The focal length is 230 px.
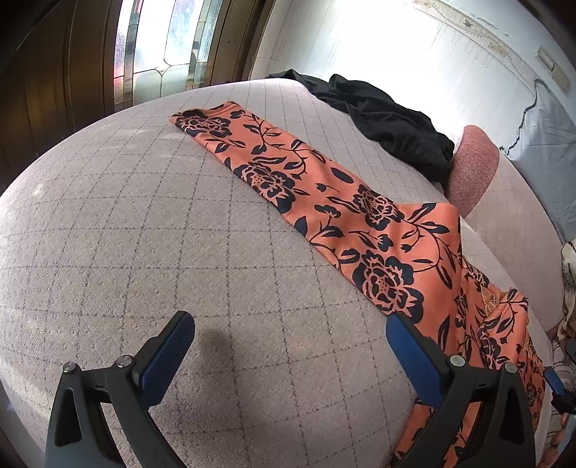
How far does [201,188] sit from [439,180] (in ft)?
1.493

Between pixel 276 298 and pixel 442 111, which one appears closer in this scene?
pixel 276 298

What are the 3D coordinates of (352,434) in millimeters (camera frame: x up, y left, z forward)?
(-126, -41, 96)

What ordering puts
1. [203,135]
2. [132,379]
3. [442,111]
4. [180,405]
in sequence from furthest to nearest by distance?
[442,111]
[203,135]
[180,405]
[132,379]

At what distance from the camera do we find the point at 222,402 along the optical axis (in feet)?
0.306

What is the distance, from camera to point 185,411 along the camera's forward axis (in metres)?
0.083

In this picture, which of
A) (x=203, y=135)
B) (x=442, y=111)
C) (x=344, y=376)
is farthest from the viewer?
(x=442, y=111)

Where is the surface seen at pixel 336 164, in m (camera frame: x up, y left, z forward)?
(0.090, -0.063, 0.277)

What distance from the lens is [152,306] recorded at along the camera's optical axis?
0.114 meters

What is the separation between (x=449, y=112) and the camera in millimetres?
529

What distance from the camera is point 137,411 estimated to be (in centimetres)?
3.8

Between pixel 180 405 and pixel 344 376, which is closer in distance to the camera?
pixel 180 405

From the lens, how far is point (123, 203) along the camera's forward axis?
0.491ft

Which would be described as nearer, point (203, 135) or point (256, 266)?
point (256, 266)

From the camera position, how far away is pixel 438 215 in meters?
0.208

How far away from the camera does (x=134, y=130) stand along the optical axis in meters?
0.216

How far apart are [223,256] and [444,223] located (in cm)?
21.8

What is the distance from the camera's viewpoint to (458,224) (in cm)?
20.0

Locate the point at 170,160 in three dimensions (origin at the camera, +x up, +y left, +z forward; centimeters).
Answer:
(7.5, 11.7, 19.8)

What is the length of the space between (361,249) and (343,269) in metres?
0.036

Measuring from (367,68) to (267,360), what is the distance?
879 millimetres

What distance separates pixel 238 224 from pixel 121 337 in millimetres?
118

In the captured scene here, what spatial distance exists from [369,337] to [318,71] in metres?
0.916
